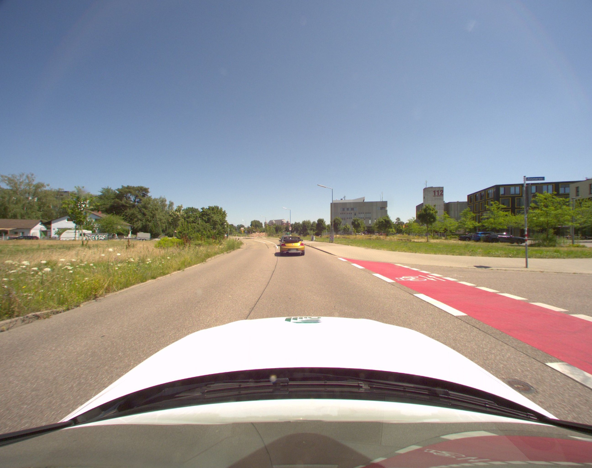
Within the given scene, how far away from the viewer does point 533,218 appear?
2296 cm

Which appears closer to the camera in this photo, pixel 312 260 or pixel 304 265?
pixel 304 265

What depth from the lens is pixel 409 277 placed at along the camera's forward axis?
7564 millimetres

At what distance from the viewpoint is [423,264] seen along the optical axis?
1048 centimetres

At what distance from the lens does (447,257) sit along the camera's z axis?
1295cm

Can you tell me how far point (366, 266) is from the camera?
10609 millimetres

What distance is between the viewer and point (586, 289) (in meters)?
5.69

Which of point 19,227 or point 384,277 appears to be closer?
point 384,277

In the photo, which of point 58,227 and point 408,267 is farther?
point 58,227

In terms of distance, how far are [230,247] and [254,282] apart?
1524 centimetres

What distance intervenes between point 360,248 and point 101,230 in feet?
207

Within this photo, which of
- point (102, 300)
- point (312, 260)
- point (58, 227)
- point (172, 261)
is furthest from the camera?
point (58, 227)

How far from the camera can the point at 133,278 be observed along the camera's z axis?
23.7 ft

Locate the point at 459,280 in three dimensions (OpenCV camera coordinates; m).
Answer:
(4.96, 1.47, 6.88)

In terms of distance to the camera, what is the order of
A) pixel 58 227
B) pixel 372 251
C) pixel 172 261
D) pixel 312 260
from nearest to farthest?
pixel 172 261
pixel 312 260
pixel 372 251
pixel 58 227

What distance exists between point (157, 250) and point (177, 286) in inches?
365

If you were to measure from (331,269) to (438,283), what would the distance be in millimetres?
4215

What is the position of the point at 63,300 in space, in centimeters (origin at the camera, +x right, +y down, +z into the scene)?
(-534, 150, 499)

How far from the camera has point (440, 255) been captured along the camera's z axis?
13.9 meters

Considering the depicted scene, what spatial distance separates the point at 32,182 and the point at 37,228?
27.8m

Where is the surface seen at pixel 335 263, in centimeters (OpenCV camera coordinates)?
(190, 161, 1192)

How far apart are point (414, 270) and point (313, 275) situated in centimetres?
416

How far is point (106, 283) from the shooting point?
5.97 meters
